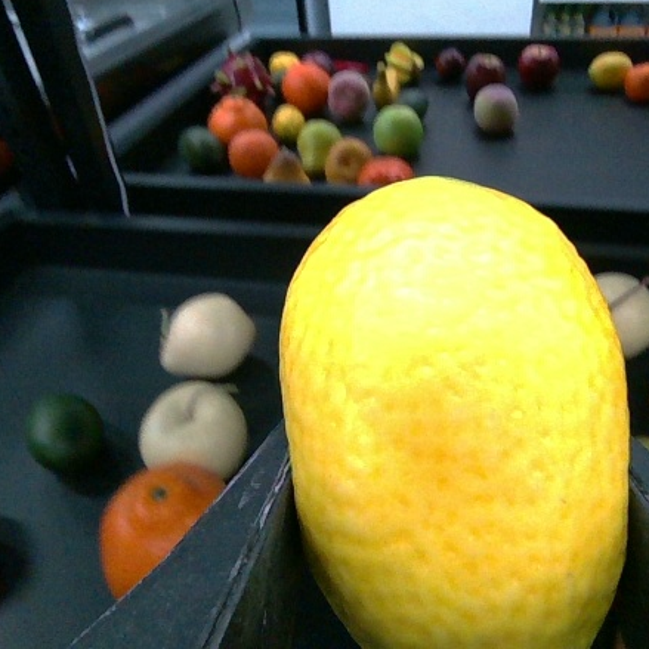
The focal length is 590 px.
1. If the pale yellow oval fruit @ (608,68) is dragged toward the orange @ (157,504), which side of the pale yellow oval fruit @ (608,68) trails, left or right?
Right
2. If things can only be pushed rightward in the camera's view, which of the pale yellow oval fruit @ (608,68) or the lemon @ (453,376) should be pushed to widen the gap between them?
The pale yellow oval fruit
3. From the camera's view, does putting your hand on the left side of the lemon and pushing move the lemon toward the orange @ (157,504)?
No
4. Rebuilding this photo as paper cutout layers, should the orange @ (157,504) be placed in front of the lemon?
No
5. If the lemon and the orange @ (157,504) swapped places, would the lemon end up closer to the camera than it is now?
No
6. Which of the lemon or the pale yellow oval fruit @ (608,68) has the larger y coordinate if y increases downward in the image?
The lemon
